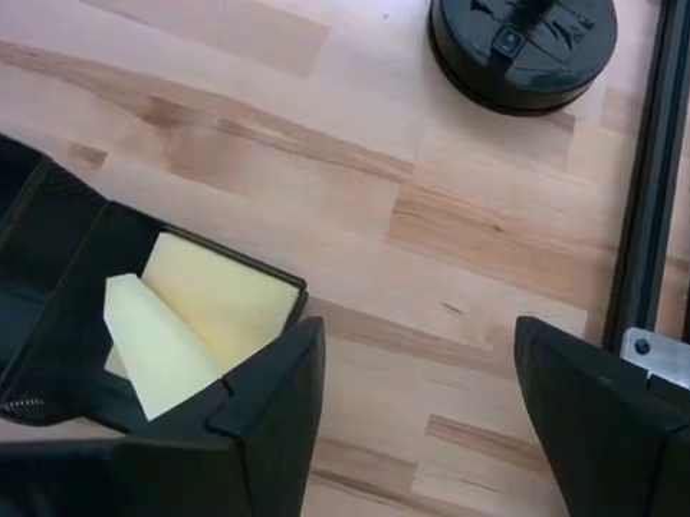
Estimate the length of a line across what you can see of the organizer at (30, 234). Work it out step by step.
Actual size: about 10.5 cm
Opposite edges: (14, 419), (118, 203)
Size in pixels = sqrt((118 - 14)^2 + (419 - 203)^2) = 240 px
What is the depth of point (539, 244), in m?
0.305
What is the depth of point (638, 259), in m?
0.294
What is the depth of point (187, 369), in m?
0.217
